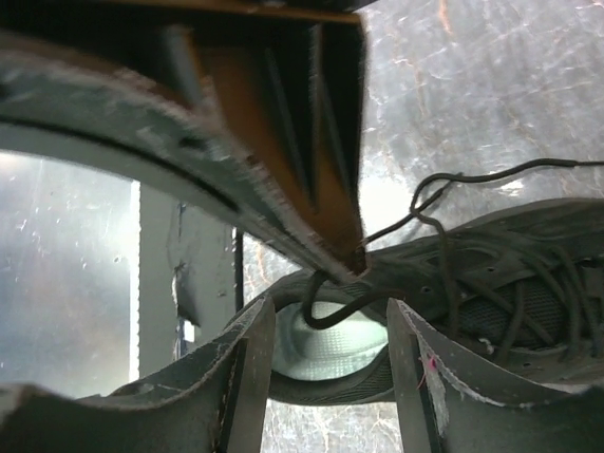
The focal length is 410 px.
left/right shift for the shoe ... Right 0.096 m.
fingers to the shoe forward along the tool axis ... 0.020 m.
